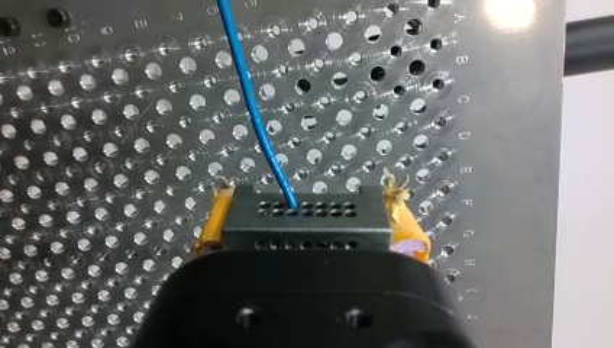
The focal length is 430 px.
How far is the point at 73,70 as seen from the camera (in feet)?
0.81

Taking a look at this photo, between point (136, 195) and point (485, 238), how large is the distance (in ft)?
0.73

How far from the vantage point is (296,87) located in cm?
24.9

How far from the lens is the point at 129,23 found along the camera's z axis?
9.28 inches

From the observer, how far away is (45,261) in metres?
0.30

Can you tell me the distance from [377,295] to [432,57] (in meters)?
0.20

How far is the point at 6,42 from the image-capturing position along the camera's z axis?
0.803 feet

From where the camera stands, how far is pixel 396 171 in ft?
0.88

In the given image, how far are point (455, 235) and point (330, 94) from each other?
12.2 centimetres

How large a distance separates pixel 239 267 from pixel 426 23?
0.655ft

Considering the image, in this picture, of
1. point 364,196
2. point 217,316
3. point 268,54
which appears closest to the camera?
point 217,316

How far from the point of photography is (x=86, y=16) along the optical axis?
236 mm

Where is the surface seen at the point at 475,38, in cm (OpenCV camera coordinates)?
(9.1, -8.0, 23.7)

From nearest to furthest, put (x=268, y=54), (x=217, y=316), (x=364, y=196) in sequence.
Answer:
1. (x=217, y=316)
2. (x=364, y=196)
3. (x=268, y=54)

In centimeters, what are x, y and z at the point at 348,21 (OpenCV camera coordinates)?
(2.2, -9.0, 23.8)

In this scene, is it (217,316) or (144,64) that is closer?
(217,316)

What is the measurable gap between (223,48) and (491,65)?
0.15 metres

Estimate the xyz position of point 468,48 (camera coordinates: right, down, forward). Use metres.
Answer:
(0.087, -0.075, 0.240)

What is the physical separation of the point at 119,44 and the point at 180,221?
110 mm

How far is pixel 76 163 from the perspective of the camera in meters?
0.27

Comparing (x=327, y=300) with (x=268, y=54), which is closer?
(x=327, y=300)

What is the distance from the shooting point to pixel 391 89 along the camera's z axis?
0.823ft

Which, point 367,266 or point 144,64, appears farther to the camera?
point 144,64
